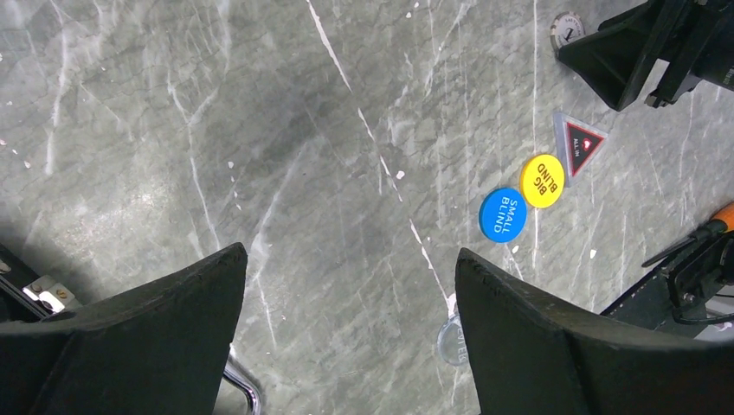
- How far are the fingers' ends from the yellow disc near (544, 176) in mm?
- ~266 millimetres
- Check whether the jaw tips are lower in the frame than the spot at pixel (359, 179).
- yes
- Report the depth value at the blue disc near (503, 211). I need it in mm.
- ~335 millimetres
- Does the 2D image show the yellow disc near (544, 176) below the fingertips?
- no
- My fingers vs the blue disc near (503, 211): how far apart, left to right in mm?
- right by 128 millimetres
